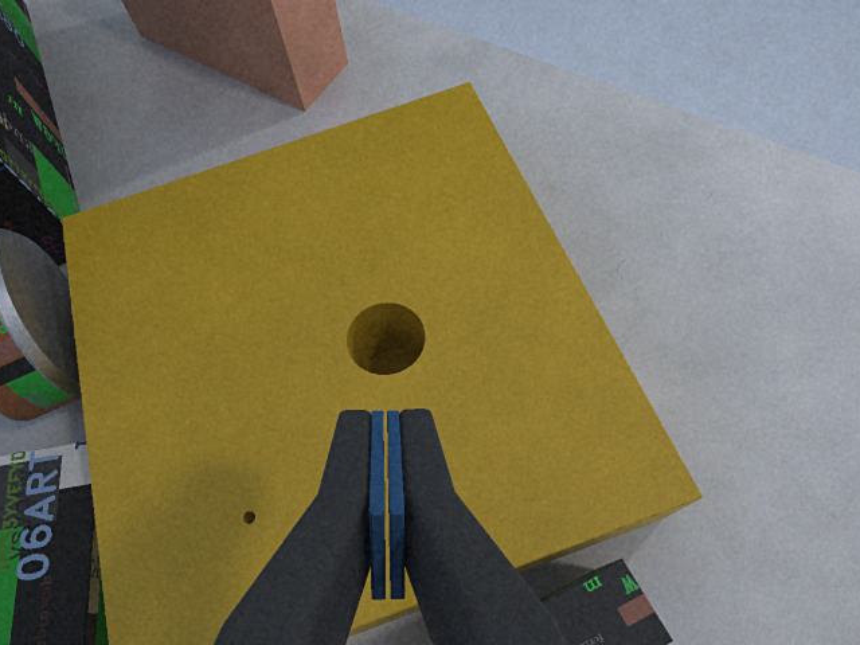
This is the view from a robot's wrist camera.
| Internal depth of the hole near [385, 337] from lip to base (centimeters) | 5 |
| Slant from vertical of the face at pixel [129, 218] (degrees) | 90 |
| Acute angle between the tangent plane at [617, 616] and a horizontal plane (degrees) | 0 |
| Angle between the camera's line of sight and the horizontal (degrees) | 64 |
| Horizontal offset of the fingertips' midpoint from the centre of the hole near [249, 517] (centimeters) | 6 |
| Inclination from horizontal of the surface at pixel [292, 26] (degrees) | 90 |
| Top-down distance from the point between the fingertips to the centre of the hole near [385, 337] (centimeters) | 7 |
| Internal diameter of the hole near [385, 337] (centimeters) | 3 |
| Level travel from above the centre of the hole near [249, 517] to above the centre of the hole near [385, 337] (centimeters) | 9 |
